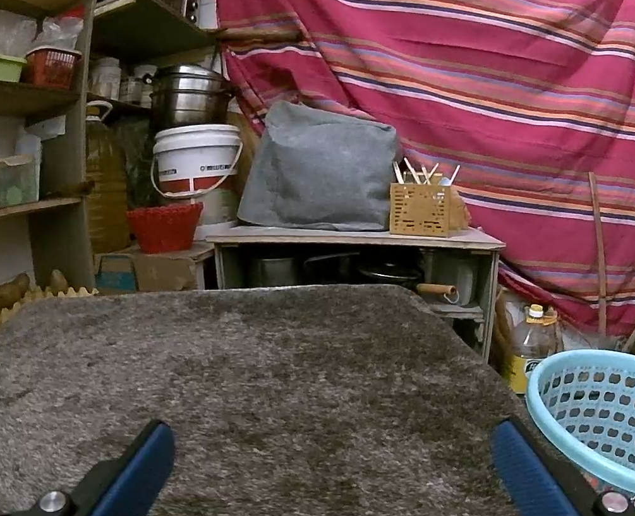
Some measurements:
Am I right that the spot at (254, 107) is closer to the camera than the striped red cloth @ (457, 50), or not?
No.
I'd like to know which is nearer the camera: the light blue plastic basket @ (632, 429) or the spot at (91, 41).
light blue plastic basket @ (632, 429)
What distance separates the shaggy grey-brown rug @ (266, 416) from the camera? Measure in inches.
12.0
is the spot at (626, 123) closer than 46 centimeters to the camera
No.
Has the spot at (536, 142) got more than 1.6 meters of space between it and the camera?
No.
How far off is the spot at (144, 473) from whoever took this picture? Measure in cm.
7.9
